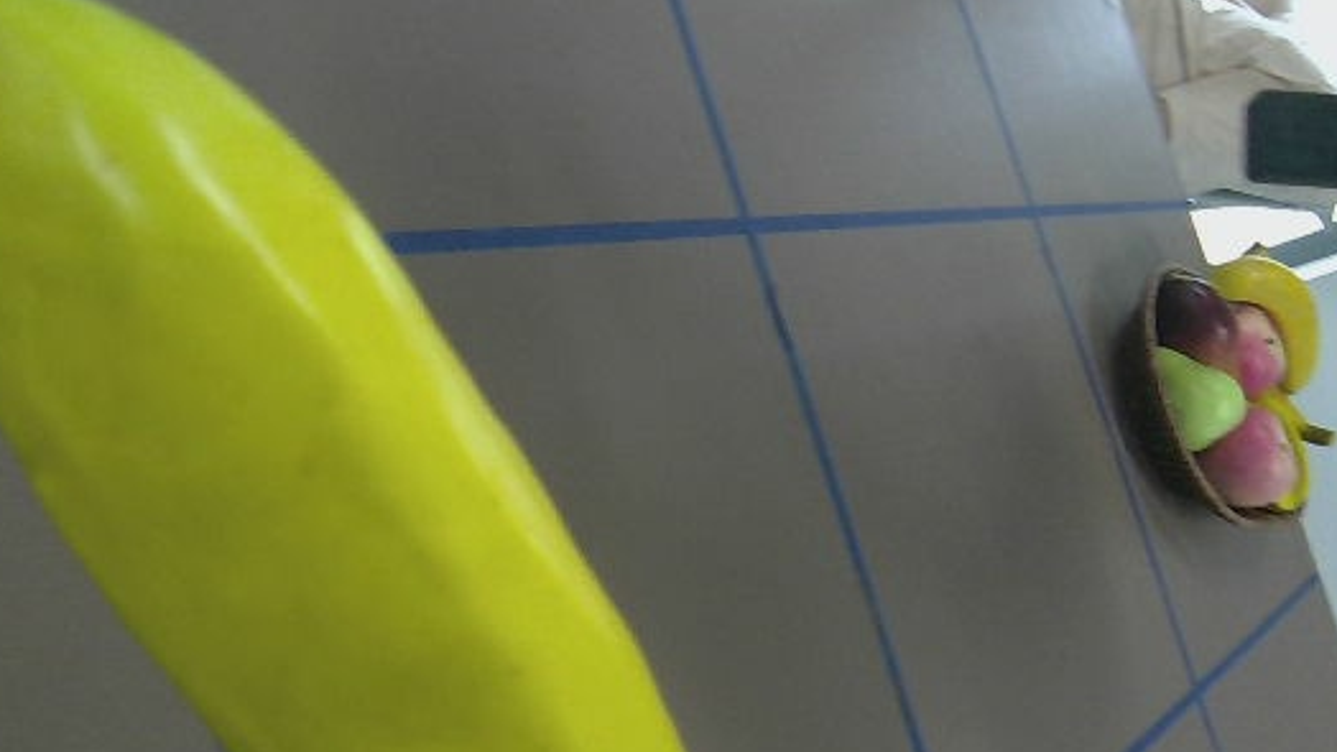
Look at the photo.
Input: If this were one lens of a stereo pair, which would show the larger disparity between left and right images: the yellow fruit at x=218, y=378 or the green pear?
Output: The yellow fruit.
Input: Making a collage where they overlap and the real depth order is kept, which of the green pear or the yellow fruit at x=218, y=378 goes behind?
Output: The green pear.
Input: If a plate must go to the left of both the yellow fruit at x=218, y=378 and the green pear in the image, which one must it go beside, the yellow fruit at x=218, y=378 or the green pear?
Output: The yellow fruit.
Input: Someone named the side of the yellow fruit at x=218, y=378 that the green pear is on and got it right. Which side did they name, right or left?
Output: Right.
